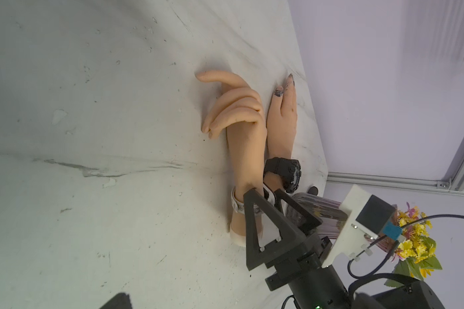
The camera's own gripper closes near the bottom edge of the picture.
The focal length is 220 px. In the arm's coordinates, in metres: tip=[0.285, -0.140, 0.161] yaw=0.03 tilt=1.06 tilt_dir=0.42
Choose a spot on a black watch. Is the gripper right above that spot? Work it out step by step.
Black watch: pixel (283, 167)
Spot straight below the gripper: (81, 237)
Offset right in the image ≈ 0.274 m
Offset up in the image ≈ 0.033 m
Image right, in the arm's axes = (cos(yaw), sin(yaw)) = (cos(0.03), sin(0.03)) = (1.000, 0.030)
Image up, in the arm's axes = (-sin(yaw), cos(yaw)) = (-0.030, 1.000)
Move = offset right × image right + offset up × image up = 0.274 × (1.000, 0.030) + 0.033 × (-0.030, 1.000) = (0.273, 0.041) m
New position = tip + move = (0.285, -0.140) + (0.273, 0.041) = (0.558, -0.099) m
Length of the move = √(0.273² + 0.041²) = 0.276 m
Lined up (within 0.02 m)? 0.276 ≥ 0.02, so no
